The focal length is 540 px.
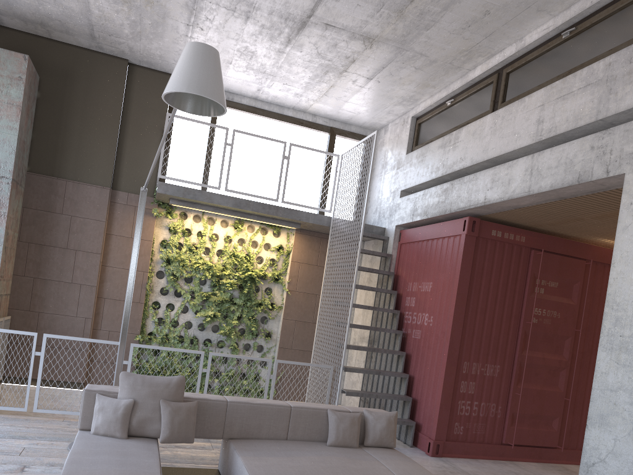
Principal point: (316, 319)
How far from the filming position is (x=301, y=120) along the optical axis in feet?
31.0

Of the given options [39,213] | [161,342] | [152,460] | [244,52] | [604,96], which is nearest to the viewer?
[152,460]

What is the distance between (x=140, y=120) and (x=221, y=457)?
5.85m

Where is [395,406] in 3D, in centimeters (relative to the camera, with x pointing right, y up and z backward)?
(115, -126, -784)

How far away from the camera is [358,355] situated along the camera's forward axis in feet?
30.7

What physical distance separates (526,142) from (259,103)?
4998mm

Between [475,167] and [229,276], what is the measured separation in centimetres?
436

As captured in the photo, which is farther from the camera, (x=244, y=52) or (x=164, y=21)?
(x=244, y=52)

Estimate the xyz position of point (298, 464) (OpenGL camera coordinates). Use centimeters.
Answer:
(-15, -120, -448)

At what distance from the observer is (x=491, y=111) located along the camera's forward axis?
665 centimetres

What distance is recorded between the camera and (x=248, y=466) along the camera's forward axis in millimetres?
4290

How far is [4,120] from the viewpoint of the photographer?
23.4 feet

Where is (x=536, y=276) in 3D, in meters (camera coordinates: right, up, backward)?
(2.94, 0.58, -7.26)

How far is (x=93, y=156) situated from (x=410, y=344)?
5.54 metres

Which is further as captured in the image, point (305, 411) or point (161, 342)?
point (161, 342)

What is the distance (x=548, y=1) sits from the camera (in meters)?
5.41

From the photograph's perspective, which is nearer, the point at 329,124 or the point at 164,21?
the point at 164,21

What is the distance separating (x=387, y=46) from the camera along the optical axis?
676cm

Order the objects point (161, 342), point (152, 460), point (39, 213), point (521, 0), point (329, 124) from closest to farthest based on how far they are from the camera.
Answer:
1. point (152, 460)
2. point (521, 0)
3. point (39, 213)
4. point (161, 342)
5. point (329, 124)

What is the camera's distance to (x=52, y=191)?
808 centimetres

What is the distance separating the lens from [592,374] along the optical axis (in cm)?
769

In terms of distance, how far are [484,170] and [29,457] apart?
228 inches

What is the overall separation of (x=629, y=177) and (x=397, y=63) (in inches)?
150
